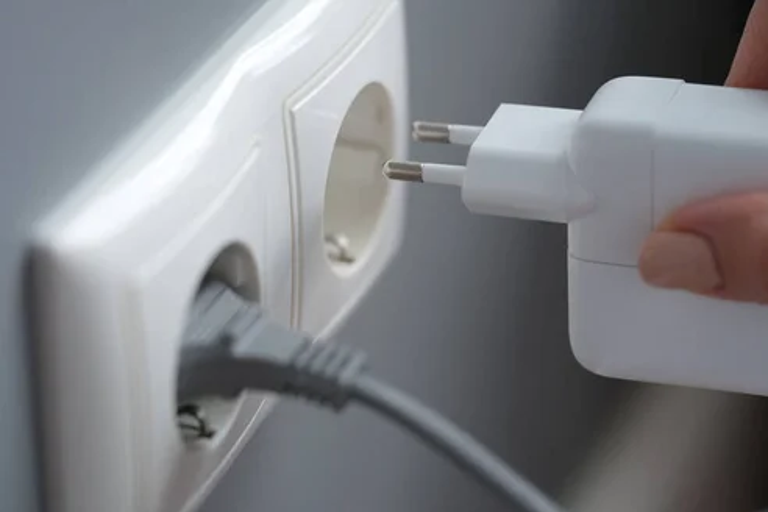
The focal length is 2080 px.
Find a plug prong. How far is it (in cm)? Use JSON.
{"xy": [425, 172], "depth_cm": 45.2}
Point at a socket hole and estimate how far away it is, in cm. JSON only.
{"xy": [213, 409], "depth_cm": 43.1}
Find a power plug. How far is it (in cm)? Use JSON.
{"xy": [637, 194], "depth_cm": 41.8}
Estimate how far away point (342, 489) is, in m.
0.535
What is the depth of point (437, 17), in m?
0.529
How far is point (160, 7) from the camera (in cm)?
40.0
